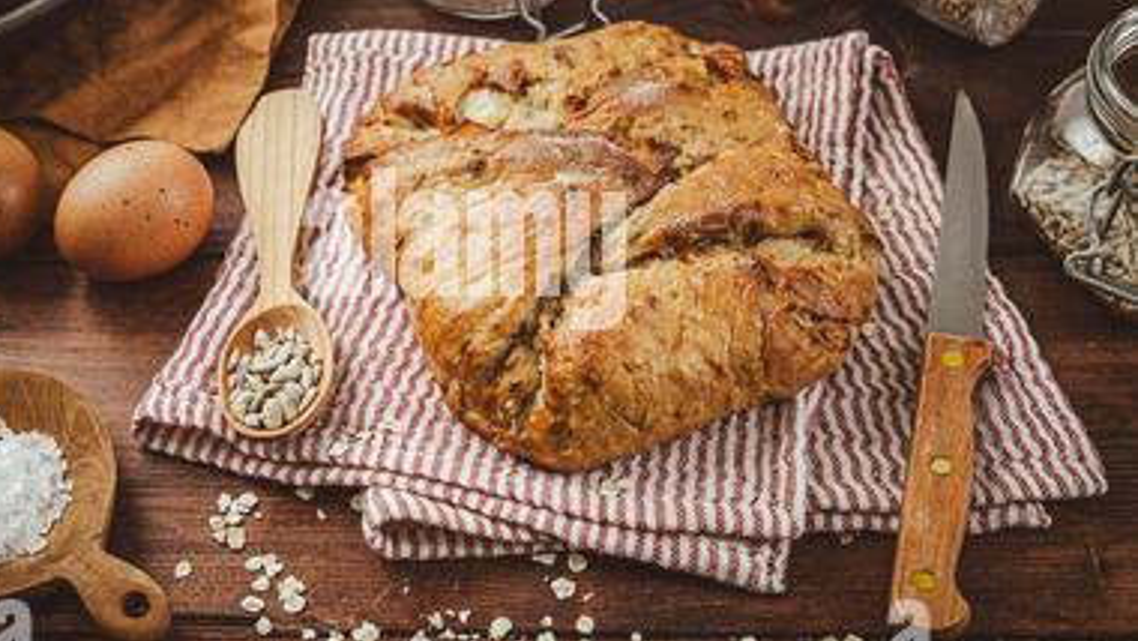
please estimate depth for the red and white striped towel seen at 675,483
No need to be exact.
Answer:
0.82 m
Let me know the depth of the brown egg seen at 136,211. No need to be exact.
Answer:
0.88 m
0.4 m — is the wooden spoon seen at 277,241 closer than that to the camera? Answer yes or no.
Answer:
no
